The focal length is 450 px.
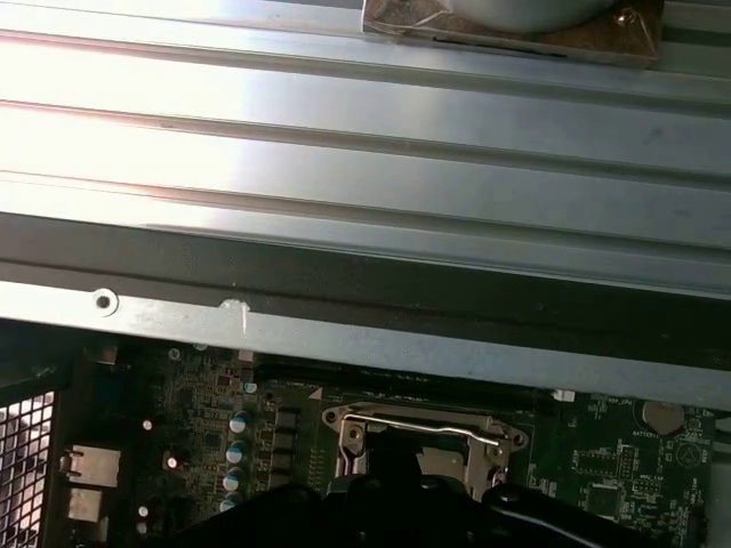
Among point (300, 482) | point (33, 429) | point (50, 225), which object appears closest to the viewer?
point (50, 225)

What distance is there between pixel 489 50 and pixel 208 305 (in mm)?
241

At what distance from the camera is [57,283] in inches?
3.13

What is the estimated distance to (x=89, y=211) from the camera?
0.25 metres

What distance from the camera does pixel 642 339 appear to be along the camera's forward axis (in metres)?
0.08

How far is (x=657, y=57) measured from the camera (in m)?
0.24

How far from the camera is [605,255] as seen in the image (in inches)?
9.67

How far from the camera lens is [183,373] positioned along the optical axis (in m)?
0.23

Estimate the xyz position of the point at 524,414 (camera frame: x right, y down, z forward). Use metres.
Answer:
(0.081, 0.069, 0.228)

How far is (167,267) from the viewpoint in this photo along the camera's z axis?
0.08 m

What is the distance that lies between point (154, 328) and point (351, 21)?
236mm

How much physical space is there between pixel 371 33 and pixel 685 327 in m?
0.24

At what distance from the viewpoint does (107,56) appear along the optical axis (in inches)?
9.96

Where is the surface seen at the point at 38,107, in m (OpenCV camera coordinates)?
(-0.184, -0.097, 0.251)

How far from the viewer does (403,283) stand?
77 mm

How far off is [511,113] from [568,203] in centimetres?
5.9

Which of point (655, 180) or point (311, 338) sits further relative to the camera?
point (655, 180)

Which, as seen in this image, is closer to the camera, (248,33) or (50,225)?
(50,225)

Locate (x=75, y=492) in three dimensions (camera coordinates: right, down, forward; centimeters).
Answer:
(-13.2, 9.7, 20.3)

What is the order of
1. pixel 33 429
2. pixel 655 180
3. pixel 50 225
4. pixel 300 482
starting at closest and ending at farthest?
pixel 50 225 < pixel 33 429 < pixel 300 482 < pixel 655 180

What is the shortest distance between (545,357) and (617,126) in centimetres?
22.7

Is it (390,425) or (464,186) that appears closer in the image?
(390,425)

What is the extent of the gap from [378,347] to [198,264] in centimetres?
3.4
